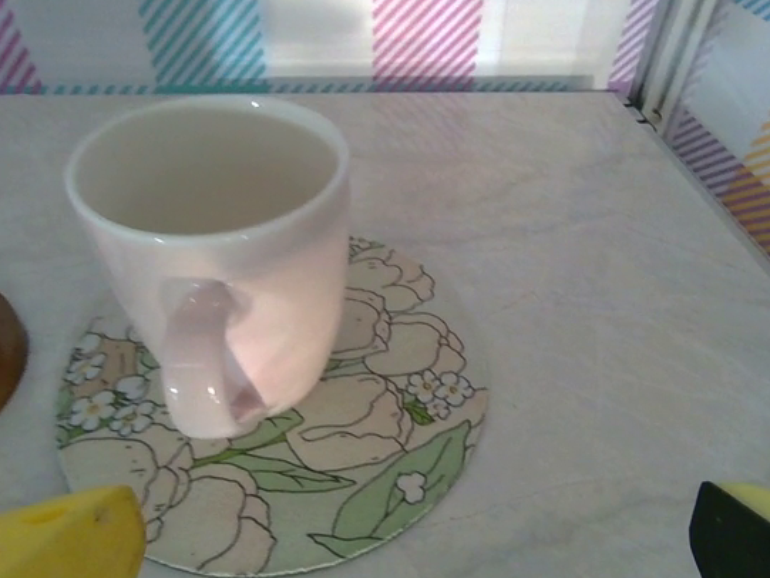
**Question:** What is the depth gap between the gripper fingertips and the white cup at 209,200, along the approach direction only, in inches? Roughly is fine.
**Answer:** ~5 in

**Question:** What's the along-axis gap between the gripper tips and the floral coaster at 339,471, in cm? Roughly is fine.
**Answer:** ~9 cm

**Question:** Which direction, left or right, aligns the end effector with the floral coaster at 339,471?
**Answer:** left

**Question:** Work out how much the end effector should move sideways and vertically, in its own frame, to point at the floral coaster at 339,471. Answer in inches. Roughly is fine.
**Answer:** 1 in left; 3 in down

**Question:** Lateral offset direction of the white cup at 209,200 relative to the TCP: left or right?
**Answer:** left

